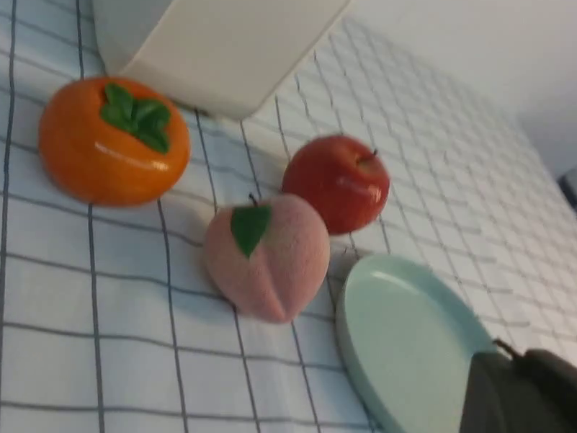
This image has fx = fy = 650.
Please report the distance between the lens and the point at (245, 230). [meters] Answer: 0.376 m
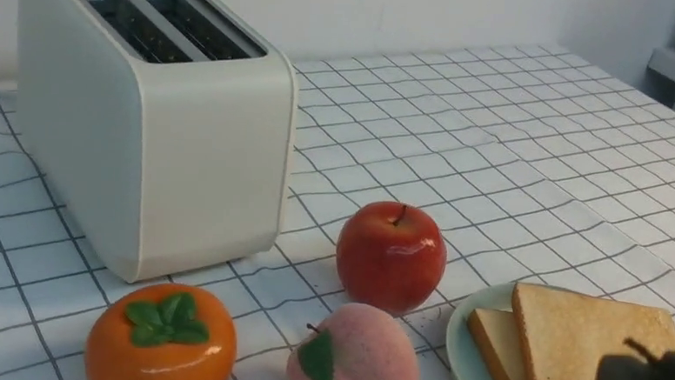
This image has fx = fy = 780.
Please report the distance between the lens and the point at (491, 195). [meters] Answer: 0.799 m
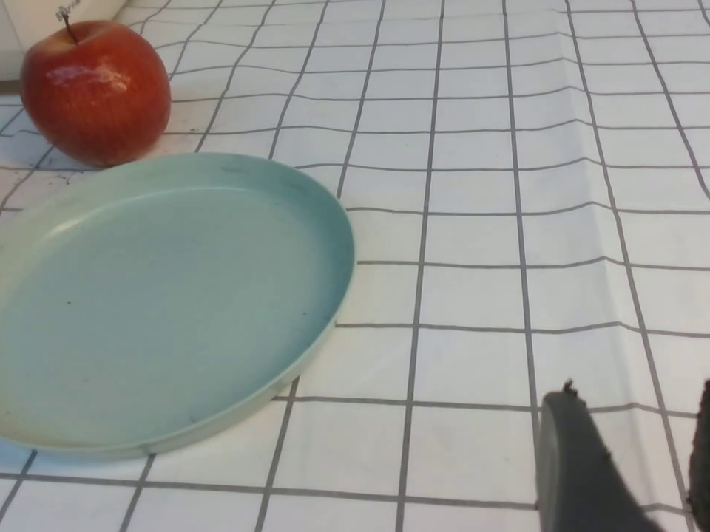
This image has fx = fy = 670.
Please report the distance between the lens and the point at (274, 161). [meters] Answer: 0.359 m
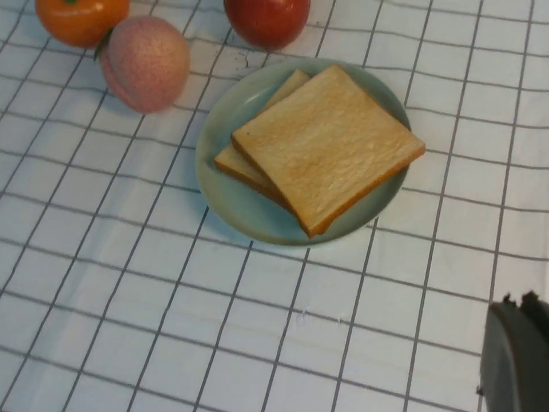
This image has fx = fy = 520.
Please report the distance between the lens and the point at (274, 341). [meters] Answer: 0.387 m
